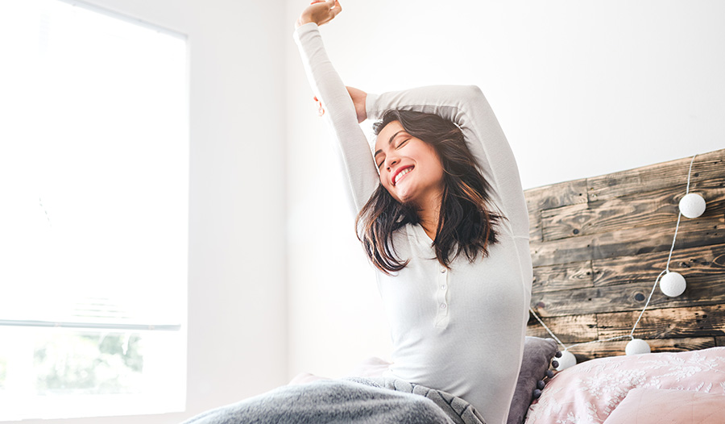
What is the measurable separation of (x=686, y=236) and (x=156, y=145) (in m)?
2.15

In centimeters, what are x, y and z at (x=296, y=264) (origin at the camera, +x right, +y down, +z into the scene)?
(-32, 26, 312)

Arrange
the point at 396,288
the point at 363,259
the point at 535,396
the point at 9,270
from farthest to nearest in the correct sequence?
the point at 363,259 > the point at 9,270 > the point at 535,396 > the point at 396,288

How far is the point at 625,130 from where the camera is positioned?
2.06 meters

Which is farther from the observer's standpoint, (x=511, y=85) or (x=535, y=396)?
(x=511, y=85)

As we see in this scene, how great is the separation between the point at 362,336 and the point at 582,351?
102 centimetres

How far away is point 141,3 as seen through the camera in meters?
2.84

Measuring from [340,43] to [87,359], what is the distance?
5.88 ft

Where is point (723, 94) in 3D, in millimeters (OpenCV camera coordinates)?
(1059, -344, 1871)

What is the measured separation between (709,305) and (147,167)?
87.1 inches

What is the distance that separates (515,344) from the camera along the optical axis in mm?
1034

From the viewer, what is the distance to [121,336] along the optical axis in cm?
264

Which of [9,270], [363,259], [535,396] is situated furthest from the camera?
[363,259]

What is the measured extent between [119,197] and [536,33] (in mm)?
1798

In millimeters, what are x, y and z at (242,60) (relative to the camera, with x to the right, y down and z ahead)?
(-601, -754, 3186)

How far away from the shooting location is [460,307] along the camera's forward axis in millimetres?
1051

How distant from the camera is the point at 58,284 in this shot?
8.03 feet

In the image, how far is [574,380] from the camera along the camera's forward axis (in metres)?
1.61

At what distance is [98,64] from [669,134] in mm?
2252

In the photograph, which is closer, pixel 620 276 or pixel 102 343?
pixel 620 276

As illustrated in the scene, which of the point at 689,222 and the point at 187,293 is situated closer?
the point at 689,222

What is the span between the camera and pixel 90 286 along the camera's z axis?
2535mm

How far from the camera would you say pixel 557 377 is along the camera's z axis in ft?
5.56
